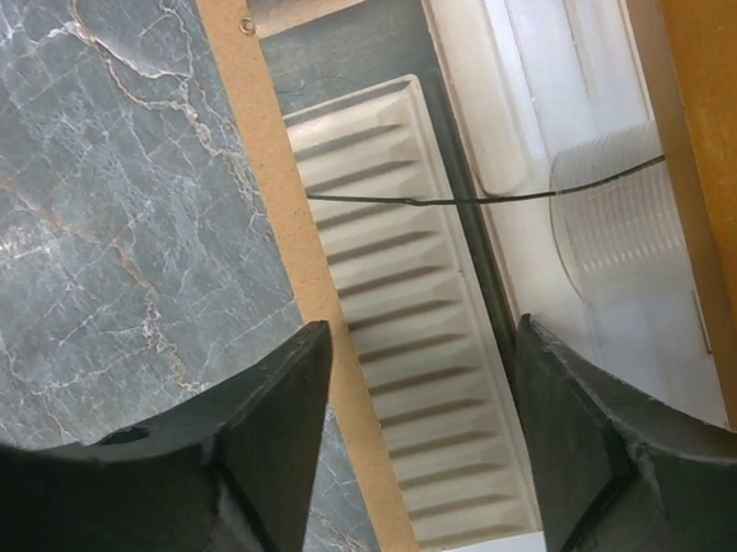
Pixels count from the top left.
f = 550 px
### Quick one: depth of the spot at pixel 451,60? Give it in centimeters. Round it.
14 cm.

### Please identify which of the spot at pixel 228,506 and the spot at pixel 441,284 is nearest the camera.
The spot at pixel 228,506.

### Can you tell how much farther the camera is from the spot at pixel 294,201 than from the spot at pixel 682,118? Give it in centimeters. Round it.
4 cm.

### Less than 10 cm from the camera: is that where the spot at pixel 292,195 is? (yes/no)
No.

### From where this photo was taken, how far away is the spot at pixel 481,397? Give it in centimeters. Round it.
16 cm.

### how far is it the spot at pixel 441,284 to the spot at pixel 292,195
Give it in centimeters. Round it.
5 cm.

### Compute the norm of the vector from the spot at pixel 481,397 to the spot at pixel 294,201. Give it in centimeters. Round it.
8 cm.

